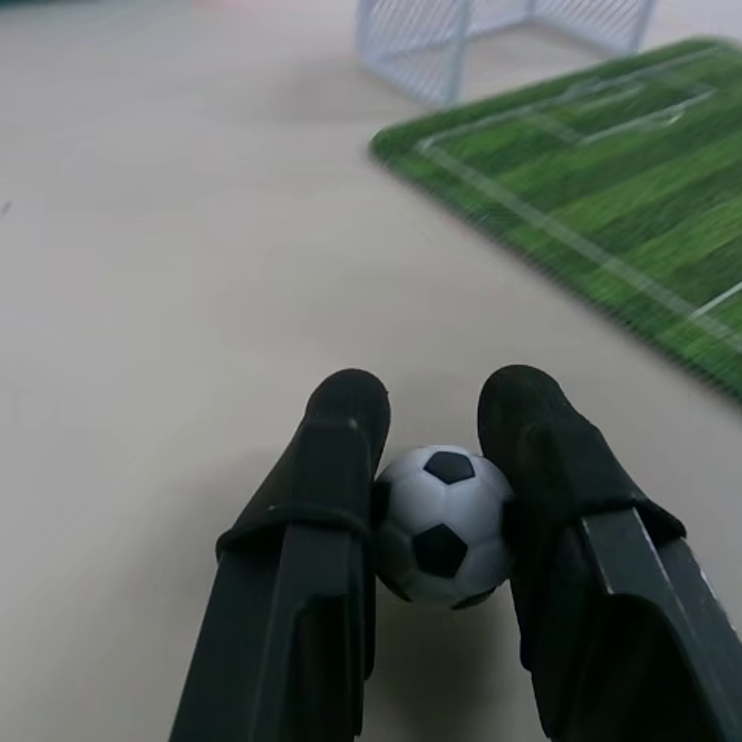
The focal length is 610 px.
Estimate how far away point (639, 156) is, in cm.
19.7
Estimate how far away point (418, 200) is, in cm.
17.7
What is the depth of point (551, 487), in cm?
6.8
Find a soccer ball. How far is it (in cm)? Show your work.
Pixel: (438, 523)
Opposite edges: (442, 445), (442, 606)
Size in pixels = 606 − 445 = 161 px
Real size ≈ 2.1 cm
Distance from the camera = focal length × real size ÷ size in pixels = 610 × 2.1 ÷ 161 = 8.0 cm
